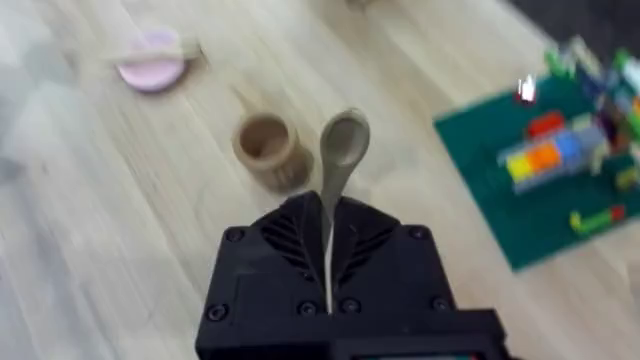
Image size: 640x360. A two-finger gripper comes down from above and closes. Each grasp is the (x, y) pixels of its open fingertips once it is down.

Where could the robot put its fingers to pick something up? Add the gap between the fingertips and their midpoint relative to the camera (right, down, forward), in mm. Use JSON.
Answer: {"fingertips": [[234, 171], [307, 133]], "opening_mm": 79, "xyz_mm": [-51, -22, 352]}

